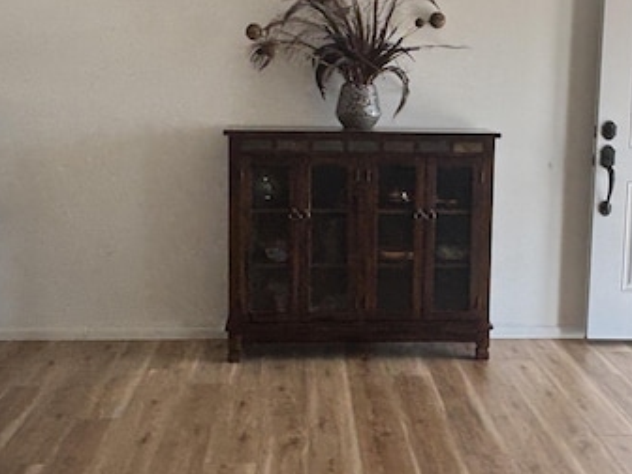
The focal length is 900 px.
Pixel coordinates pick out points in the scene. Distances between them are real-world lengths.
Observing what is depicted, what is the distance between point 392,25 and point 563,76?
35.5 inches

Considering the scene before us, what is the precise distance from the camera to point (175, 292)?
4.56 meters

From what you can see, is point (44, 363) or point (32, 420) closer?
point (32, 420)

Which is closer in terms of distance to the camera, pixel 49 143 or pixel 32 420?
pixel 32 420

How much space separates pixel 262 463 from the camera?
313 centimetres

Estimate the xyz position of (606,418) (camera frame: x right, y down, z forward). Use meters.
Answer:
(1.14, 0.71, 3.53)

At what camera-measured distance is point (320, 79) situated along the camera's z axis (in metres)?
4.35

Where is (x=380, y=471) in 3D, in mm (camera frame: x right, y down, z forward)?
(220, 784, 3060)

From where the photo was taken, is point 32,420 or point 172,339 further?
point 172,339

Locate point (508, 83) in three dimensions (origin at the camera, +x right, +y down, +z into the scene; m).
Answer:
(0.97, -0.77, 4.43)

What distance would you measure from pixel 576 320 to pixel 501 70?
1.35 m

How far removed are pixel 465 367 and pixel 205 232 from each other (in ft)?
4.69

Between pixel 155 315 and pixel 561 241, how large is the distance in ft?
6.87

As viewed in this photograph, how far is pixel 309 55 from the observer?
4374 mm

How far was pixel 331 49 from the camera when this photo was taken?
4.27 meters

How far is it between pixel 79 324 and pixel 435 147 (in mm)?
1976

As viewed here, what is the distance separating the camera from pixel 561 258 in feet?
15.0

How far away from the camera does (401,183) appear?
13.6 feet

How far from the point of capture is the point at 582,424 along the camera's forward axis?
3475 mm

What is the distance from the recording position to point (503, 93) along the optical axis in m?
4.44

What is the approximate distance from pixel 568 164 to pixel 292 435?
208 centimetres
